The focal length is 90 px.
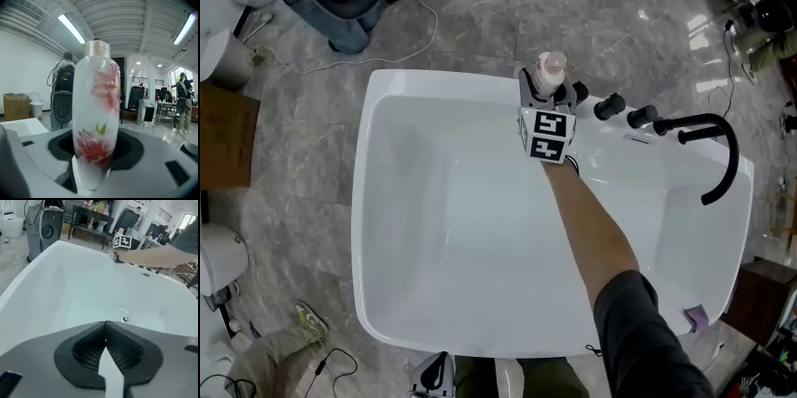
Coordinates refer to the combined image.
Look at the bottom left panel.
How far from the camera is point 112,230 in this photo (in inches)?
85.07

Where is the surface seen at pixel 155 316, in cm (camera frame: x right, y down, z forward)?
(70.7, 25.3, 103.2)

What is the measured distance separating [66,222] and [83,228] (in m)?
0.667

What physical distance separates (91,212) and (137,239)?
4.331ft

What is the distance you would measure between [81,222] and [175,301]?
2880 millimetres

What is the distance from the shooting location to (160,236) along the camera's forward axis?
2.171m

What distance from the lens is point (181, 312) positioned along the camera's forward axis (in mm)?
824

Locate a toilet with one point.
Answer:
[10,219]

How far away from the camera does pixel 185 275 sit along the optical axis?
321.5 centimetres

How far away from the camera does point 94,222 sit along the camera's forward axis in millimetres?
2018

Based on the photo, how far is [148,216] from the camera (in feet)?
5.247

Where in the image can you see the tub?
(6,303)

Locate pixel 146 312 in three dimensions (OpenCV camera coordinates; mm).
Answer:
(552, 178, 985)

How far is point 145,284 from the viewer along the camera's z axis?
73.4 cm

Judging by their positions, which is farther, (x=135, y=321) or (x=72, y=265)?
(x=135, y=321)

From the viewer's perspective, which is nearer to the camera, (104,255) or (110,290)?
(104,255)

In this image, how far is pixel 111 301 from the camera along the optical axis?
86.0 centimetres

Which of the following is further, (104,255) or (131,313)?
(131,313)

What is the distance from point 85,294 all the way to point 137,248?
7.029ft
